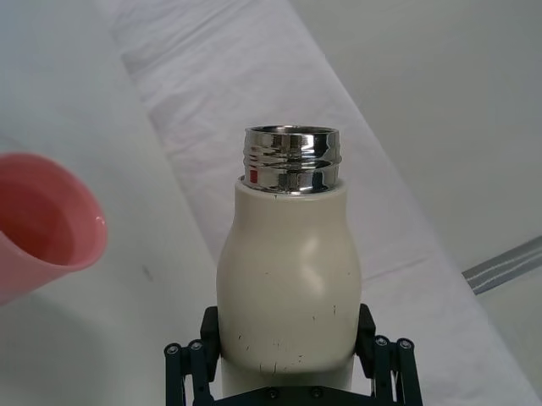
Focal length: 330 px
Input: Please compute the straight-line distance between the surface at (433, 241) and the surface at (324, 225). Measure in inches. Number only.
Output: 16.4
Input: The surface at (266, 280) is less than 10 inches from camera, true? True or false?
Output: True
Input: distance camera the surface at (376, 229)
Measure in inches. Number only.
Output: 19.8
Input: Guess how far the surface at (494, 373) is from the lens. Measure in inches. Number only.
Output: 17.7
Input: Which is nearer to us in this shot, the surface at (39, 117) or the surface at (218, 22)?
Output: surface at (39, 117)
Input: How far away from the viewer does the surface at (433, 241) sit (inches)? Number only.
Output: 19.1
